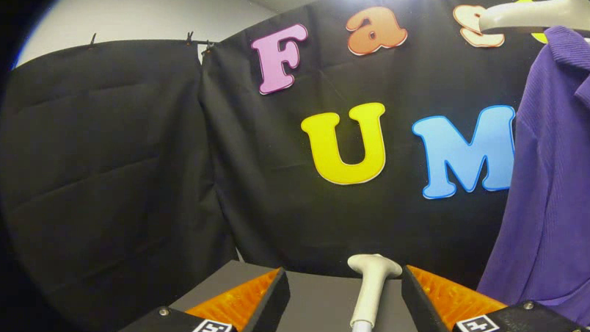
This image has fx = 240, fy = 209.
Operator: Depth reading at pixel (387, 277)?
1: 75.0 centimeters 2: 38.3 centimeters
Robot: 2
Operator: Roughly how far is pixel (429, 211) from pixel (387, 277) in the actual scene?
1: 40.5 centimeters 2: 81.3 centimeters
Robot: 1
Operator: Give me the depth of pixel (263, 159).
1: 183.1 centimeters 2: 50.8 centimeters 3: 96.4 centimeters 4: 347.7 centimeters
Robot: 3
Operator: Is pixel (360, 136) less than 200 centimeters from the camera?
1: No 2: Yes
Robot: 2
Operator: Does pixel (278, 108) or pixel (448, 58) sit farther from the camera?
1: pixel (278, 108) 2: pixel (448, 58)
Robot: 1
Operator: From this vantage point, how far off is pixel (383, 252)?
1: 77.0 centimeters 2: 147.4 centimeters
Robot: 1
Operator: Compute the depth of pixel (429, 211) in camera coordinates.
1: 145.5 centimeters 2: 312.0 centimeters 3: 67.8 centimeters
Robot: 3
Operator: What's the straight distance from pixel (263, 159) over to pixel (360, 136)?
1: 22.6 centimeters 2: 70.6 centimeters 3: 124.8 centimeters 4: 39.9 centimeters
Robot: 4
